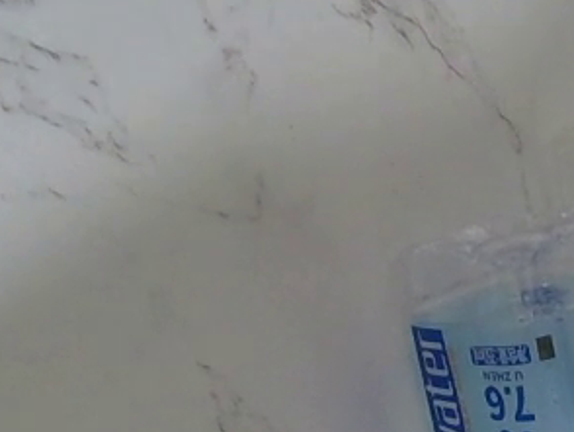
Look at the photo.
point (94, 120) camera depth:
19 cm.
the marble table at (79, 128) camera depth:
18 cm.
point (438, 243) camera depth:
23 cm.
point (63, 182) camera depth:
18 cm.
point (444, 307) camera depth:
20 cm.
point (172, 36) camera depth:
20 cm.
